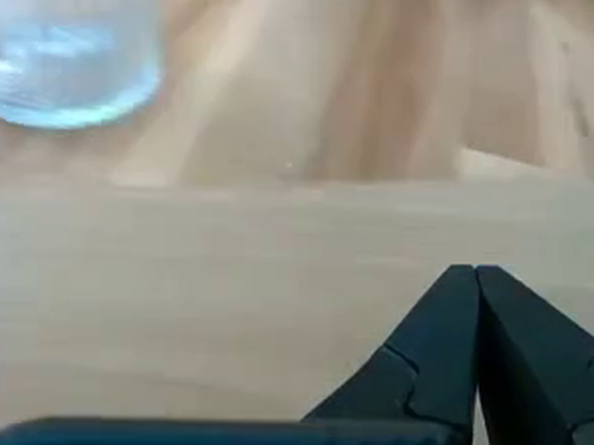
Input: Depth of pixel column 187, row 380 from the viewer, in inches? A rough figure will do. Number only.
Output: 4
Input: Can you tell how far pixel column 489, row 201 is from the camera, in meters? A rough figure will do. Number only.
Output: 0.15
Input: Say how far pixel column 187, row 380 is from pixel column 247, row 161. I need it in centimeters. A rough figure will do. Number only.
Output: 11
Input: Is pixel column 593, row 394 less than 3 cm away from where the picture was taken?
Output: no
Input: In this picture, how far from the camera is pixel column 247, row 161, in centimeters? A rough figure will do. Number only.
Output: 21
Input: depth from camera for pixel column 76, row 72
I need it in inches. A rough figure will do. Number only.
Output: 8
